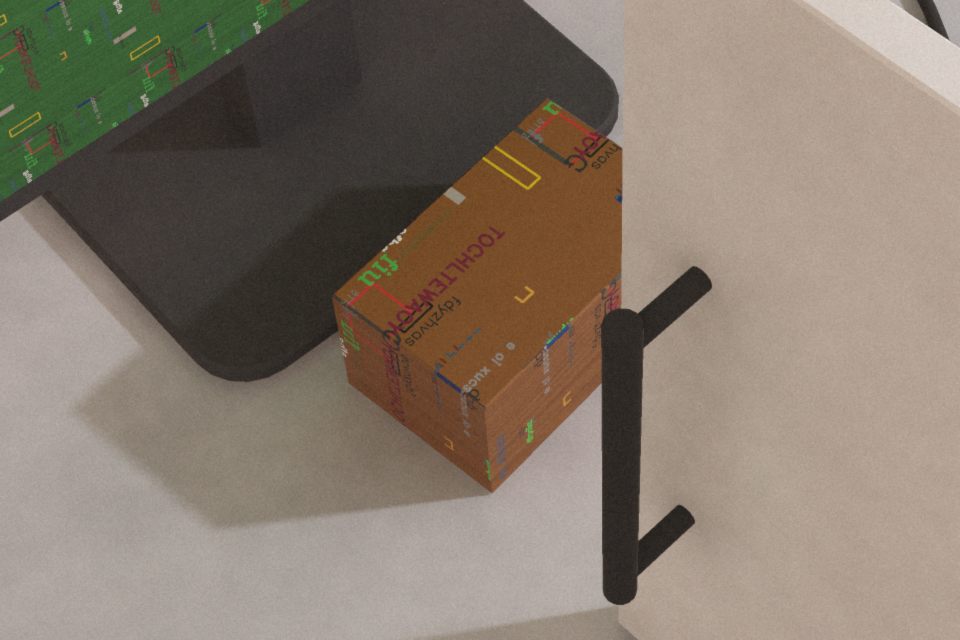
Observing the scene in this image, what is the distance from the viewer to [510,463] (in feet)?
2.72

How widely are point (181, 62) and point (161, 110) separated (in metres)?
0.02

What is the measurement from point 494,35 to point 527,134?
0.372 feet

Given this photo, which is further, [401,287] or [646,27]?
[401,287]

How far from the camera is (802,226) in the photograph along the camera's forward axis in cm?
51.4

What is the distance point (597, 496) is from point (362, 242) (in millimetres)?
149

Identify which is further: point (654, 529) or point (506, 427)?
point (506, 427)

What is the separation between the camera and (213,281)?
882 mm

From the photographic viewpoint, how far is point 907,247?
484mm

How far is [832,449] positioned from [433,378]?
0.804 ft

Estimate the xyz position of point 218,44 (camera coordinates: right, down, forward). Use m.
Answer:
(-0.101, -0.107, 0.837)

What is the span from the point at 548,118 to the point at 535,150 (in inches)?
0.65

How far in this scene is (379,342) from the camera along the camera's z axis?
2.651 feet

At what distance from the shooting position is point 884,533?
584 mm

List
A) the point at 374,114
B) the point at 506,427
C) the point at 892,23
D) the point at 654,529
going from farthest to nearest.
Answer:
the point at 374,114, the point at 506,427, the point at 654,529, the point at 892,23

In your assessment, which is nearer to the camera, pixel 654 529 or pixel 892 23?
pixel 892 23

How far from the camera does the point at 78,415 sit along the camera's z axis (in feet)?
2.83

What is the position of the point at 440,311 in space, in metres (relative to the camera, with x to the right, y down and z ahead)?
(-0.015, -0.003, 0.803)

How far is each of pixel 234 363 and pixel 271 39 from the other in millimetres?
130

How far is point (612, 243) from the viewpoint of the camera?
816 mm

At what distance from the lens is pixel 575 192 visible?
0.83m

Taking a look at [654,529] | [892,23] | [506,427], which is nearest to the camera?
[892,23]

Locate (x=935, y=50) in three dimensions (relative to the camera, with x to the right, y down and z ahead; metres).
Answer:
(0.094, -0.056, 0.446)
